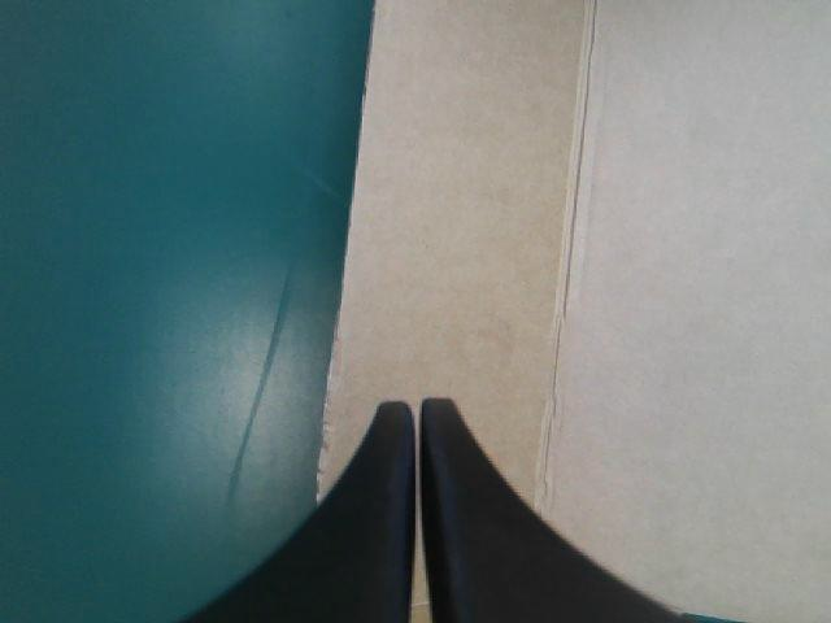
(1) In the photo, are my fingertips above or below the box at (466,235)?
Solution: Below
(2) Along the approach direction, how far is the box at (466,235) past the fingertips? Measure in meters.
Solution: 0.151 m
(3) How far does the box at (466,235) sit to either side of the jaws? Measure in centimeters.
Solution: Right: 2.3 cm
